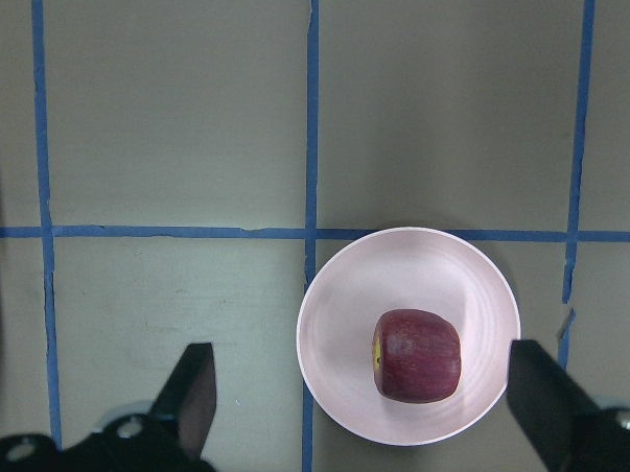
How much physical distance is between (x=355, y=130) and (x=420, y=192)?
8.2 centimetres

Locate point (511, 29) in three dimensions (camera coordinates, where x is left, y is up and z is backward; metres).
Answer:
(-0.173, 0.182, -0.426)

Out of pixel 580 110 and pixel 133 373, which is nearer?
pixel 580 110

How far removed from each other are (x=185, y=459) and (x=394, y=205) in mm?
377

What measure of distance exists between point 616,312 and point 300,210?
1.026 ft

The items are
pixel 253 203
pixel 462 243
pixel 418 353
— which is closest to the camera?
pixel 418 353

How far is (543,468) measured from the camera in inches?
18.56

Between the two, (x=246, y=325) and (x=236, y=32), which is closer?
(x=236, y=32)

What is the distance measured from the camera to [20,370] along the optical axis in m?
0.466

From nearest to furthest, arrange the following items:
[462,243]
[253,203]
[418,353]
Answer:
1. [418,353]
2. [462,243]
3. [253,203]

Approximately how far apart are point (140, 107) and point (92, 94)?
44 millimetres

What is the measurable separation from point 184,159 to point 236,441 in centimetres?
27.2

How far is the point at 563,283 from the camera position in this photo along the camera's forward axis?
1.479 ft

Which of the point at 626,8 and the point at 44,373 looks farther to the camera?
the point at 44,373

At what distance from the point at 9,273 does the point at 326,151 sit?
1.024ft

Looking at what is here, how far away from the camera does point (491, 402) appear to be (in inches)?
17.11

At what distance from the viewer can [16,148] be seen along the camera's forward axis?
17.43 inches

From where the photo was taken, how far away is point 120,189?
446 millimetres

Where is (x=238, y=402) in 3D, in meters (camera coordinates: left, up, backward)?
(0.073, -0.159, -0.468)

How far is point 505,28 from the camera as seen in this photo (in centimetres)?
42.6

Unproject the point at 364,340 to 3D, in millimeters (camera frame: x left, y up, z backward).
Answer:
(-46, -98, -455)

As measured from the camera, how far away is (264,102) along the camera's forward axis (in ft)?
1.431

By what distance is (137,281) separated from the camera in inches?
17.92
